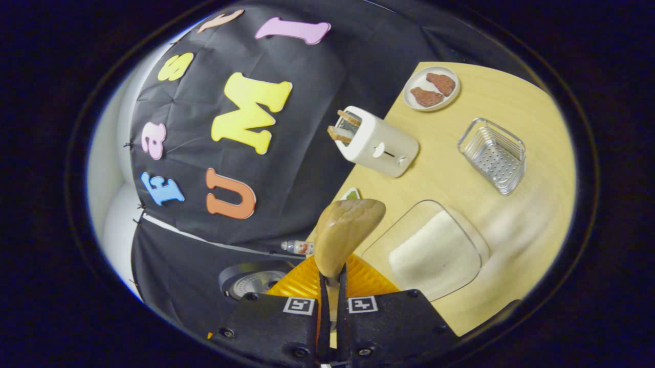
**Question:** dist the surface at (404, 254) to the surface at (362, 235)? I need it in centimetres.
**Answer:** 31.1 cm.

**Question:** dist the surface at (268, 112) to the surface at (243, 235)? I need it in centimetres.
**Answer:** 77.9 cm.

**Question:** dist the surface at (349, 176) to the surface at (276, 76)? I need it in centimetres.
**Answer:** 54.7 cm.

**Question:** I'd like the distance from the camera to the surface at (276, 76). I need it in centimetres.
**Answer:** 46.4 cm.

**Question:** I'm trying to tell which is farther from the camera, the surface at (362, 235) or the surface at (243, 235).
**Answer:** The surface at (243, 235).

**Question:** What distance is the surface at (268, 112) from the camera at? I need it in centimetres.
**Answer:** 55.5 cm.

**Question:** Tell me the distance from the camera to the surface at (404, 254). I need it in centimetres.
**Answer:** 31.9 cm.

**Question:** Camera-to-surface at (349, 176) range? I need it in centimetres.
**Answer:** 66.4 cm.

